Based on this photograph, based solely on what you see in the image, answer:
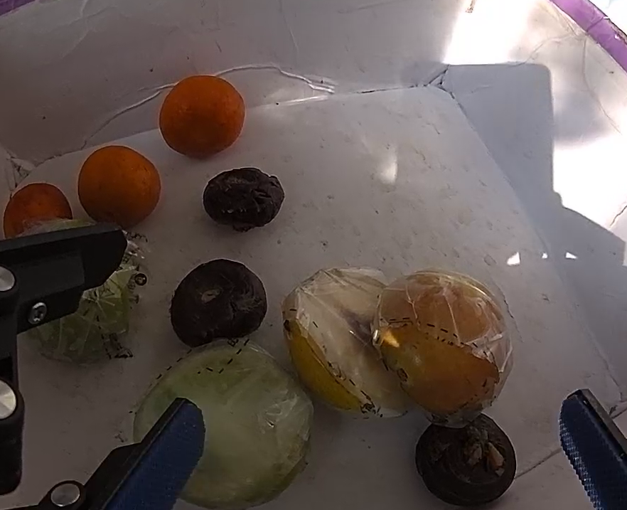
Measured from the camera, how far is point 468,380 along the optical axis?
0.138 metres

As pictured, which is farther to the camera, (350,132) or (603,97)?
(350,132)

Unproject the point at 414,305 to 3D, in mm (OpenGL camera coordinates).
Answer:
(35, -18, -150)

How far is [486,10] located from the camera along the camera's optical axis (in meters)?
0.214

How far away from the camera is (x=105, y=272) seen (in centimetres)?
11.2

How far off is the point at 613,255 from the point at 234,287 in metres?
0.179

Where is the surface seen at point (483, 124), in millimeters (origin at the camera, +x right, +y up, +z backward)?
(104, 84, -252)

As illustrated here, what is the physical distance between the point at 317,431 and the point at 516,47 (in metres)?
0.223

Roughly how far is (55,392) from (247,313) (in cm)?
10.0

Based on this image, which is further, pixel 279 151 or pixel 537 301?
pixel 279 151

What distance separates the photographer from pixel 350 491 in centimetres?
15.6

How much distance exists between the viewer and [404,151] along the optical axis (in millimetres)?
247

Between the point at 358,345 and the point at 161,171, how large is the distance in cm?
14.8

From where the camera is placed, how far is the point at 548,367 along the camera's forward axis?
185 mm

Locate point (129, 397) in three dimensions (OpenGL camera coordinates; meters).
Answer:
(-0.080, -0.059, -0.168)

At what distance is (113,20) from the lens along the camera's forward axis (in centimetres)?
17.9

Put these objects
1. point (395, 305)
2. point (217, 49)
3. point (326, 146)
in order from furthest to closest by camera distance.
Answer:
point (326, 146) → point (217, 49) → point (395, 305)

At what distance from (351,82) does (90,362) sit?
0.710 feet

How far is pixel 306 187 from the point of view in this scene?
0.229 meters

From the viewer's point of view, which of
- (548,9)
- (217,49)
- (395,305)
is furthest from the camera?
(217,49)

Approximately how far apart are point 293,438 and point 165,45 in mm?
197

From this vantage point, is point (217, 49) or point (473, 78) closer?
point (217, 49)

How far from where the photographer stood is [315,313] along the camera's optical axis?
153mm
